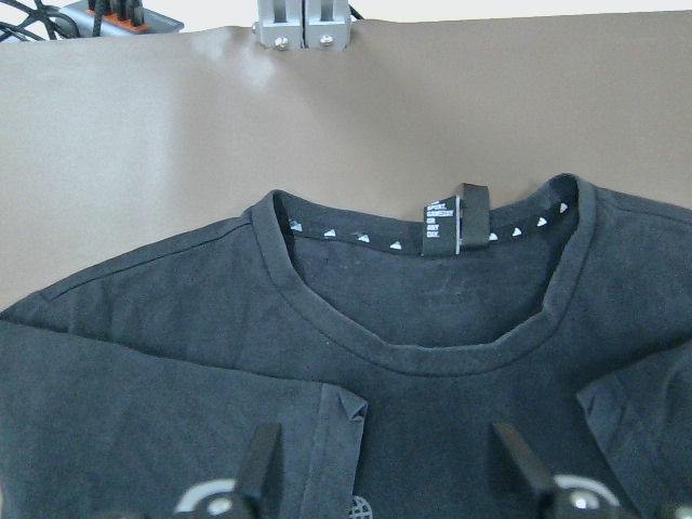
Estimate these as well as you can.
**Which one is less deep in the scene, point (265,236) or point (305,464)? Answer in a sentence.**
Weighing point (265,236) against point (305,464) for camera distance, the nearer is point (305,464).

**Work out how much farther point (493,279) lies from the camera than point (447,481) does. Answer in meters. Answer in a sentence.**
Compared with point (447,481), point (493,279) is farther from the lens by 0.051 m.

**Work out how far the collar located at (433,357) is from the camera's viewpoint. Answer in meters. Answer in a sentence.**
The collar located at (433,357) appears at a camera distance of 0.259 m.

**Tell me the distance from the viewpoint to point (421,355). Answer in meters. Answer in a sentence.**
The range from the camera to point (421,355) is 0.259 m.

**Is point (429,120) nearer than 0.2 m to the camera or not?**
no

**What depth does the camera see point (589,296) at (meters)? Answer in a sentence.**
The estimated depth of point (589,296) from the camera is 0.281 m.

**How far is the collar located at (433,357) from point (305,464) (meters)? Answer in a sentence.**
The distance of the collar located at (433,357) from point (305,464) is about 0.082 m.

